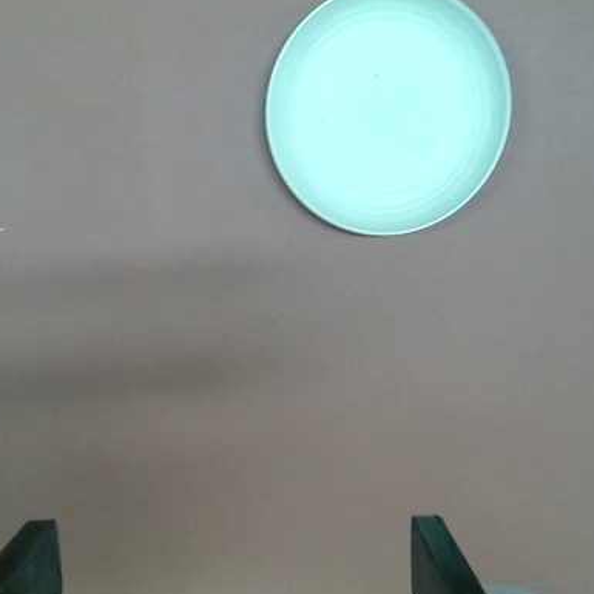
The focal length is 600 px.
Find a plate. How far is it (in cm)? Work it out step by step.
Position in the image: (389, 99)
Edges: (266, 108), (509, 108)
Size in the image = 509 - 266 = 243 px
True size ≈ 22.5 cm
Distance from the camera = focal length · true size / size in the image = 600 · 22.5 / 243 = 55.6 cm
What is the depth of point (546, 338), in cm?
61.5
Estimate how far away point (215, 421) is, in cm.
64.1
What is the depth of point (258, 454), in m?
0.648
